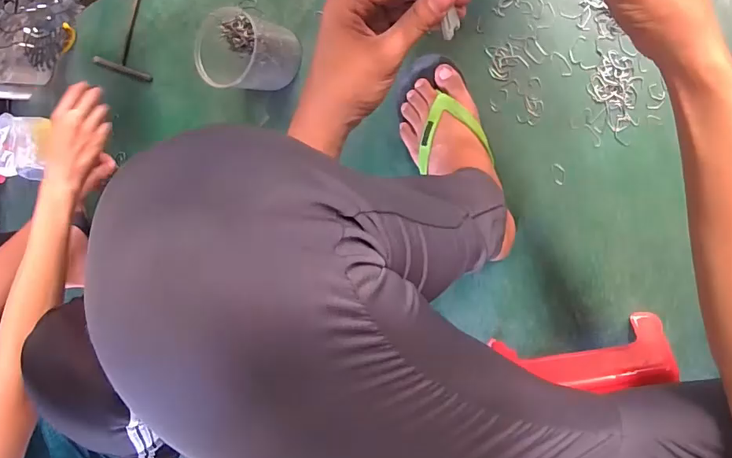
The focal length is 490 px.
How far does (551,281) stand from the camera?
0.620 m

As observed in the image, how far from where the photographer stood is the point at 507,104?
59.2 centimetres

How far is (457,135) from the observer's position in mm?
574

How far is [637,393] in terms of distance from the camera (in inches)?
14.80

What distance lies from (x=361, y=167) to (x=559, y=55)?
306 mm

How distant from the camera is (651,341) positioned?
20.57 inches

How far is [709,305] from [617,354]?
27.6cm

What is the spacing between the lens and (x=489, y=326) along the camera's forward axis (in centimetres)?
66.6

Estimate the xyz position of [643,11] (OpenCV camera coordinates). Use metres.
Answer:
(0.135, -0.108, 0.194)

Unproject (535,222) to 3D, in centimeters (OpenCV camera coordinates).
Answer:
(22.2, -0.7, 61.3)

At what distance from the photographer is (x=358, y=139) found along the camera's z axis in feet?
2.152

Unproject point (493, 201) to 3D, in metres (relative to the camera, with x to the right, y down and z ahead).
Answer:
(0.135, -0.029, 0.503)

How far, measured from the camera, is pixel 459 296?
2.194 ft

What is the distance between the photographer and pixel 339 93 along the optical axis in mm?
326
